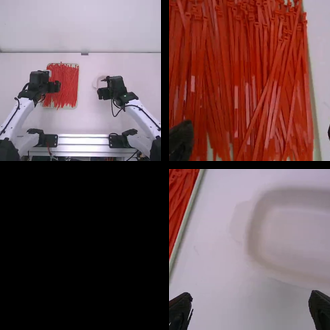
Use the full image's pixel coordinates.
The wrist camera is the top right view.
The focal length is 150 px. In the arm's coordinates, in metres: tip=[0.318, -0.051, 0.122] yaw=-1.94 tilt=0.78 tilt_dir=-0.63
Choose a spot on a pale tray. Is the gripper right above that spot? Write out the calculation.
Pale tray: at (311, 94)
Going straight down, the gripper lands at: (238, 121)
Offset right in the picture ≈ 0.139 m
Offset up in the picture ≈ 0.047 m
Picture right, in the arm's axes = (cos(yaw), sin(yaw)) = (cos(-1.94), sin(-1.94)) = (-0.361, -0.933)
Picture up, in the arm's axes = (-sin(yaw), cos(yaw)) = (0.933, -0.361)
Move = offset right · picture right + offset up · picture up = 0.139 · (-0.361, -0.933) + 0.047 · (0.933, -0.361) = (-0.006, -0.147) m
Goal = tip + move = (0.318, -0.051) + (-0.006, -0.147) = (0.312, -0.198) m
Length of the move = √((-0.006)² + (-0.147)²) = 0.147 m
Lined up (within 0.02 m)? 0.147 ≥ 0.02, so no
